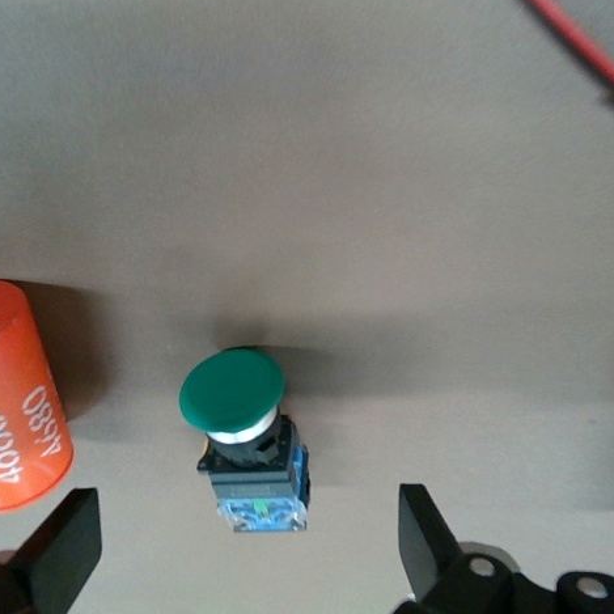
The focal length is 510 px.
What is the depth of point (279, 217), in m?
0.165
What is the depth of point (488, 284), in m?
0.173
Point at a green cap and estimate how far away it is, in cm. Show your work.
Position in the image: (232, 390)
Edge pixels: (188, 420), (274, 362)
Apparent span = √((274 − 188)² + (420 − 362)²) = 104 px
Actual span ≈ 3.7 cm
Distance = focal length × actual span / apparent span = 510 × 3.7 / 104 = 18.1 cm
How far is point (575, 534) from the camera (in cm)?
24.6
